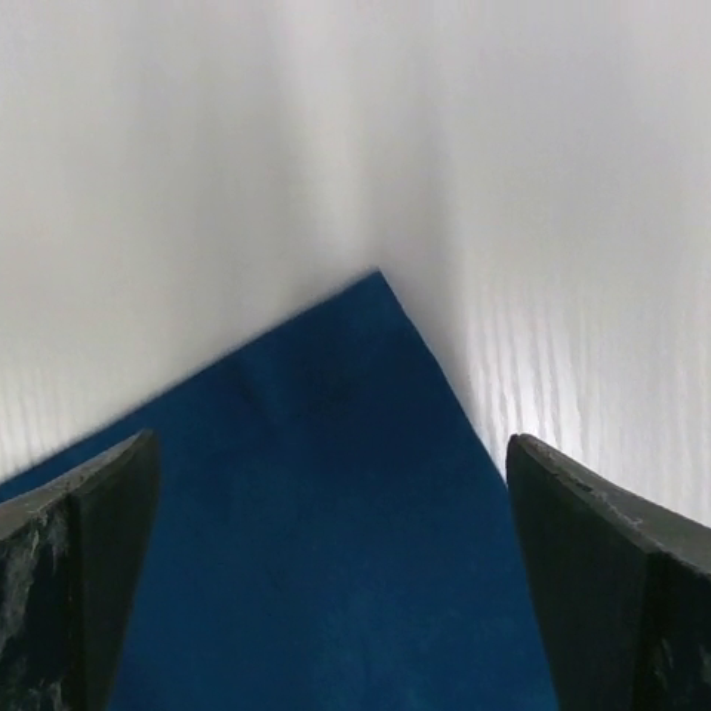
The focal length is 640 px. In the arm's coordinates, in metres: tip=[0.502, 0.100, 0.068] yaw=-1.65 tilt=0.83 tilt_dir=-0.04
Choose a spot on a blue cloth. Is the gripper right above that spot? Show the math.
Blue cloth: pixel (332, 585)
Where the gripper would land: (340, 422)
Gap right in the picture ≈ -0.003 m
Gap up in the picture ≈ -0.051 m
Picture right, in the arm's axes = (cos(yaw), sin(yaw)) = (cos(-1.65), sin(-1.65)) = (-0.079, -0.997)
Picture up, in the arm's axes = (-sin(yaw), cos(yaw)) = (0.997, -0.079)
Move = gap right × picture right + gap up × picture up = -0.003 × (-0.079, -0.997) + (-0.051) × (0.997, -0.079) = (-0.051, 0.007) m
Target = tip + move = (0.502, 0.100) + (-0.051, 0.007) = (0.451, 0.107) m
Distance to move = √((-0.051)² + 0.007²) = 0.051 m
Lined up (within 0.02 m)? 0.051 ≥ 0.02, so no
